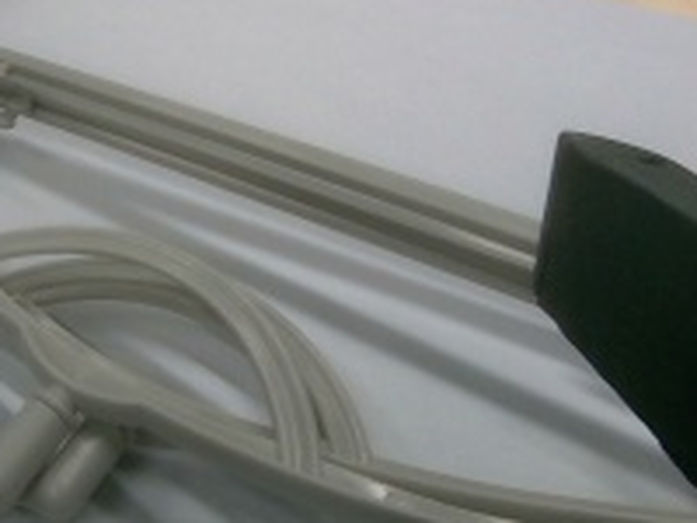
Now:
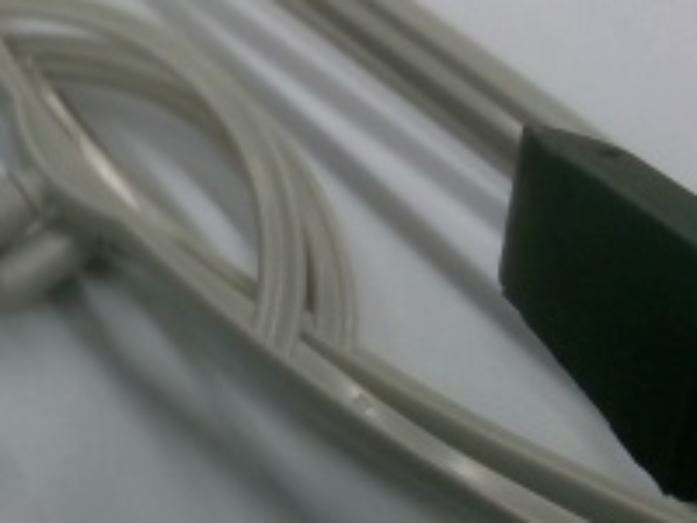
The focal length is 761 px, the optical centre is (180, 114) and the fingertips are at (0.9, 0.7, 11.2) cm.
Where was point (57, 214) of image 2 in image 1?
[84, 418]
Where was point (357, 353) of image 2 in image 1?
[374, 463]
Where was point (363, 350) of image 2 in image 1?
[379, 459]
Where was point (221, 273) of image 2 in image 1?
[238, 427]
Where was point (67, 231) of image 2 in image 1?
[96, 431]
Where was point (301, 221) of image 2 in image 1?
[296, 367]
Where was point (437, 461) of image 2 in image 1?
out of view
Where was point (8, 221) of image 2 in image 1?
[44, 442]
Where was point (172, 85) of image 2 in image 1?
[151, 281]
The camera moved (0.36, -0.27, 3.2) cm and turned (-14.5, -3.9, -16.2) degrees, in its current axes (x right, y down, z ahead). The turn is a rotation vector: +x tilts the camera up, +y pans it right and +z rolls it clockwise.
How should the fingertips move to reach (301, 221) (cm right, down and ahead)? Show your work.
Same point in image 1: (296, 367)
Lens distortion: small
Corrected for the turn = (296, 367) rotated by (14.5, 3.9, 16.2) degrees = (296, 197)
Shift in y = 197 − 221 = -24 px
Pixels from centre = 197 − 114 = 83 px
Depth = (focal length × move down − pixels from centre × move ahead) / shift = (761 × (-0.27) − 83 × 3.2) / (-24) = (-205.47 − 265.6) / (-24) = -471.07 / (-24) = 19.6 cm
Right of the camera = (x − centre x) × depth / focal length = (301 − 180) × 19.6 / 761 = 3.1 cm
Down from the camera = (y − centre y) × depth / focal length = (221 − 114) × 19.6 / 761 = 2.8 cm
Offset = (right, down, depth) − fingertips = (3.1, 2.8, 19.6) − (0.9, 0.7, 11.2) = (2.2, 2.1, 8.4) cm
Between the fingers? no
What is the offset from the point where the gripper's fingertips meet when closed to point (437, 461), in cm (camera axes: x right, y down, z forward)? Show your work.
Same point in image 1: out of view, so can't triangulate
Depth by eye ≈ 15.5 cm
Right of the camera = (x − centre x) × depth / focal length = (437 − 180) × 15.5 / 761 = 5.2 cm
Down from the camera = (y − centre y) × depth / focal length = (461 − 114) × 15.5 / 761 = 7.1 cm
Offset = (right, down, depth) − fingertips = (5.2, 7.1, 15.5) − (0.9, 0.7, 11.2) = (4.3, 6.4, 4.3) cm
Between the fingers? no
